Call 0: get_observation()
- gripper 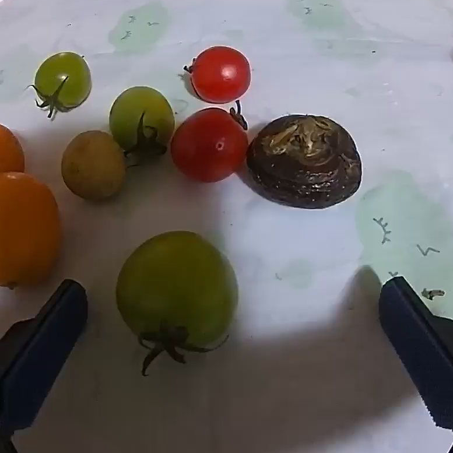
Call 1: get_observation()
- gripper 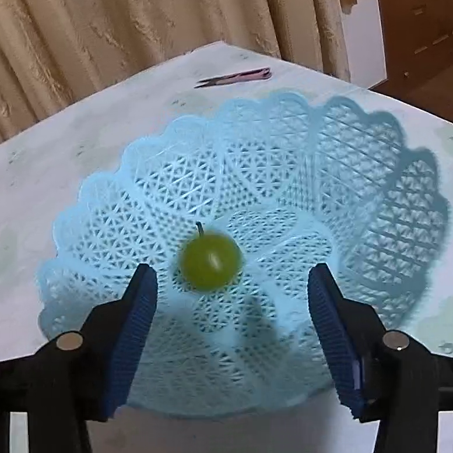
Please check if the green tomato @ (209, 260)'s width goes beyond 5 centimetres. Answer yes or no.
no
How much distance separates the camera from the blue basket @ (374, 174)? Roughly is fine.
The camera sees the blue basket @ (374, 174) at a depth of 20 centimetres.
